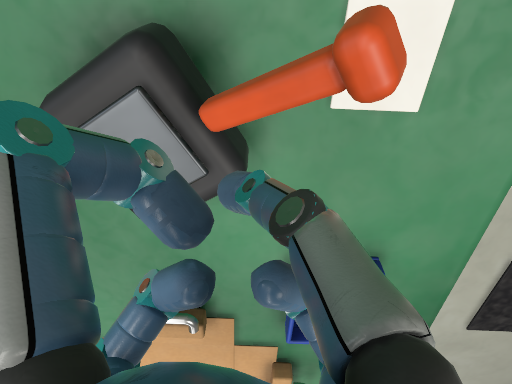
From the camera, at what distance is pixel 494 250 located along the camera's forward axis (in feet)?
4.91

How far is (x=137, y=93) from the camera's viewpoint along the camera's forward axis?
0.616 ft

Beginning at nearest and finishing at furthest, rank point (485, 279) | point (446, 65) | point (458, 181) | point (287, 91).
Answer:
point (287, 91)
point (446, 65)
point (458, 181)
point (485, 279)

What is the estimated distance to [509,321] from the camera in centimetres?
176.0

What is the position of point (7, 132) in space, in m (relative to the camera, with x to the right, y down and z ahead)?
(-0.041, -0.010, 0.054)

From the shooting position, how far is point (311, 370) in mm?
484

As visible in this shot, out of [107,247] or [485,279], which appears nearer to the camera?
[107,247]

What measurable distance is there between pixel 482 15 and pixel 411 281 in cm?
26.9

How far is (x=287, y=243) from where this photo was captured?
77 millimetres

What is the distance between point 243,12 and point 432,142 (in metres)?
0.18

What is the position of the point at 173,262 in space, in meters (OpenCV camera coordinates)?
(-0.091, 0.078, 0.360)

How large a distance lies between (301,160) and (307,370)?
0.36 m

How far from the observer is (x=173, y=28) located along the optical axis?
0.748ft

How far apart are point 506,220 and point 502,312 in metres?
0.65

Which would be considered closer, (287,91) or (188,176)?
(287,91)

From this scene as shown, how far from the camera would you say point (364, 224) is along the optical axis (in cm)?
32.5

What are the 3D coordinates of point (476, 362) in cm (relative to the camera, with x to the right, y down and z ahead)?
(138.1, 106.8, 203.2)

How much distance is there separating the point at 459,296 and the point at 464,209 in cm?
169.5

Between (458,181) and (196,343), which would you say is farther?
(196,343)

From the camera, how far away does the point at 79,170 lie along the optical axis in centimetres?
6.4

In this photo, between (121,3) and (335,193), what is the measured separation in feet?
0.74

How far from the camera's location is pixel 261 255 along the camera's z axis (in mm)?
351

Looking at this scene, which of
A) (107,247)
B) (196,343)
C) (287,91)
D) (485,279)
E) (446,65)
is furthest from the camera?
(485,279)
